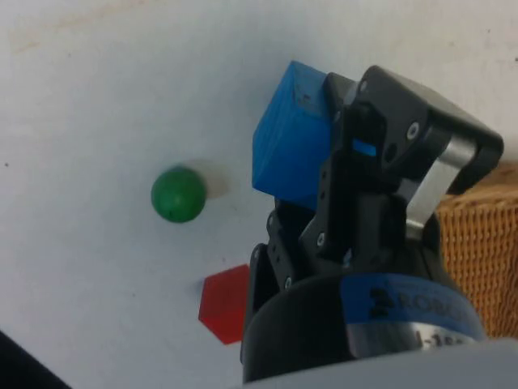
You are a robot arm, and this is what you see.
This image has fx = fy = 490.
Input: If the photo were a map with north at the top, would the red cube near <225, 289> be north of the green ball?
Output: No
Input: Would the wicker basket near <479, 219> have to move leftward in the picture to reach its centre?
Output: Yes
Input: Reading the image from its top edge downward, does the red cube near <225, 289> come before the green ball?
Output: No
